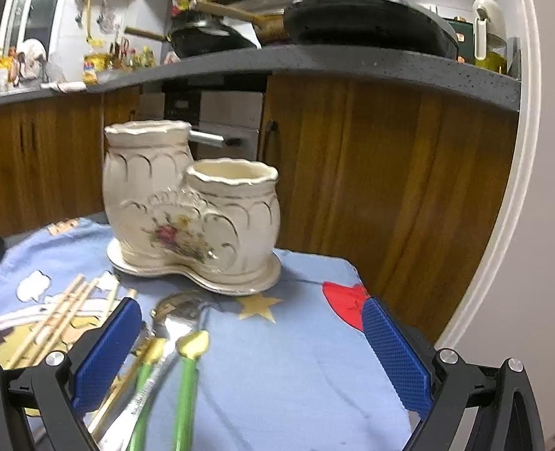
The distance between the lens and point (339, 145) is 16.5 inches.
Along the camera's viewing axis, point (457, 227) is 12.8 inches out.
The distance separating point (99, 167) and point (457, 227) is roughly 57.9 inches.
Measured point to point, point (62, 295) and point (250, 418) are 8.3 inches apart.
